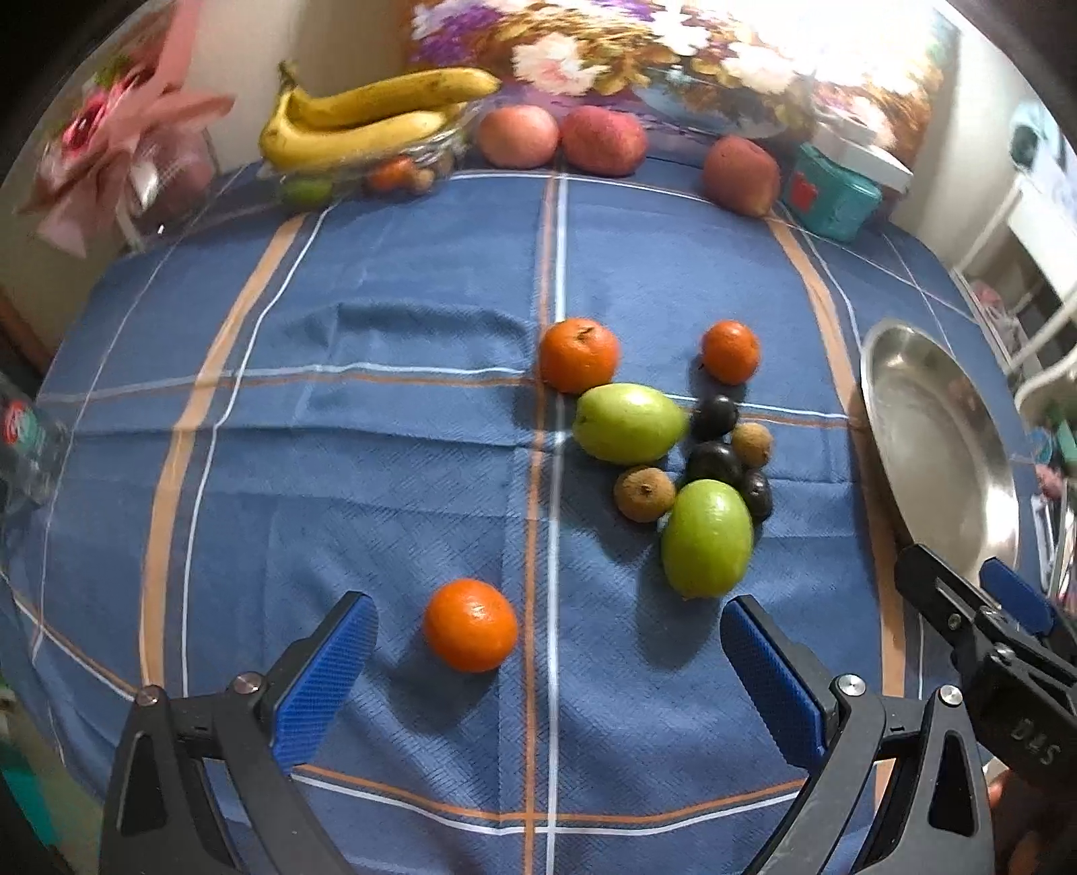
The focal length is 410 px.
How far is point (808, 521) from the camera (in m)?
0.192
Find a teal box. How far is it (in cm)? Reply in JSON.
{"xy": [832, 198], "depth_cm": 26.5}
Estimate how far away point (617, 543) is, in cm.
18.4
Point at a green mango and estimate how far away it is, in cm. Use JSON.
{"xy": [626, 423], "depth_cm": 17.4}
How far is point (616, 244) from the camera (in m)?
0.259
